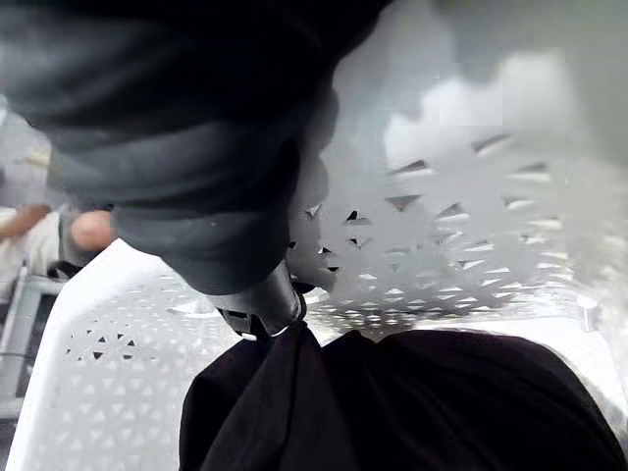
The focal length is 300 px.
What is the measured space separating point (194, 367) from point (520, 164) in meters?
0.23

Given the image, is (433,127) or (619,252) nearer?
(433,127)

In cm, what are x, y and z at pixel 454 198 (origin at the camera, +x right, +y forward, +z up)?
(3.9, 7.7, 1.2)

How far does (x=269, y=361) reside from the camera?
104 mm

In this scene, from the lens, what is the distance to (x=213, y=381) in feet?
0.42

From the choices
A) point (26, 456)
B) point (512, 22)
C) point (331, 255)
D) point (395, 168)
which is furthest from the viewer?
point (26, 456)

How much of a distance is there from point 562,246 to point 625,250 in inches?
0.60

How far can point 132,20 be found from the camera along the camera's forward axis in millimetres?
35

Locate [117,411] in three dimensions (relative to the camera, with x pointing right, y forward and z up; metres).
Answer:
(-0.117, 0.183, -0.103)

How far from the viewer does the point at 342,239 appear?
0.313ft

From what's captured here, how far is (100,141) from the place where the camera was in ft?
0.16

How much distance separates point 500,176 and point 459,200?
11 mm

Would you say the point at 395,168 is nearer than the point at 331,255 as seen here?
Yes

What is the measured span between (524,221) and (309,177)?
6.2 cm

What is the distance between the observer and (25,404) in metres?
0.16

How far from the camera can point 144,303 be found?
0.16 meters

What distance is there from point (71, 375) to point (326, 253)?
0.17 meters

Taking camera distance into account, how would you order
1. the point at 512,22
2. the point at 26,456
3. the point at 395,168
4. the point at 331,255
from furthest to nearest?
the point at 26,456 → the point at 331,255 → the point at 395,168 → the point at 512,22

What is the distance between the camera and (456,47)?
4.7 centimetres

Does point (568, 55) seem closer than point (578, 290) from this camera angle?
Yes

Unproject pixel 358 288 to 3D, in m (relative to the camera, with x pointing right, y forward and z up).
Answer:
(0.023, 0.130, -0.019)

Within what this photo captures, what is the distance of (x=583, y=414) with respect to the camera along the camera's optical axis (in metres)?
0.10

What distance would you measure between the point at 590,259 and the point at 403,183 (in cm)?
7.6
